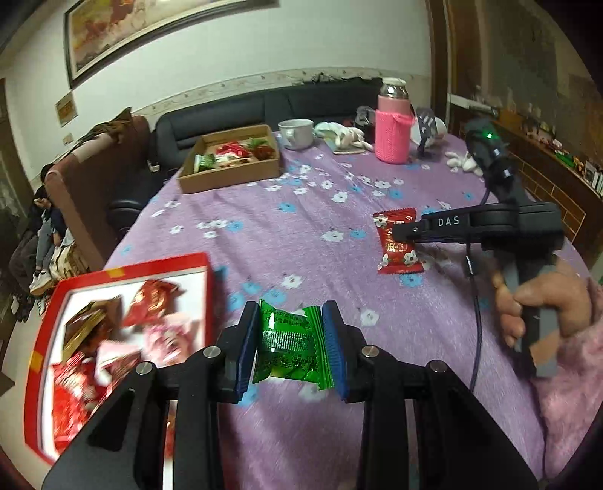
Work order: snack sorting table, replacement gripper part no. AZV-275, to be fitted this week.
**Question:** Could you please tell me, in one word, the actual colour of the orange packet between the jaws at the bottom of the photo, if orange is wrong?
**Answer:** Green

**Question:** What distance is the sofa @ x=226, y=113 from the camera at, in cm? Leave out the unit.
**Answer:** 131.2

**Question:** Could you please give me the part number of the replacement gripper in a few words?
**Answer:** Part no. AZV-275

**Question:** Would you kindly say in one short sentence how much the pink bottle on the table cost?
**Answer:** Sorry, I can't tell its price from the photo.

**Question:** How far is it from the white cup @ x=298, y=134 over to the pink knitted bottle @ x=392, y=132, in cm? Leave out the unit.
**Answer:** 22.2

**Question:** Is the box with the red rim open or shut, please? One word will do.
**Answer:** Open

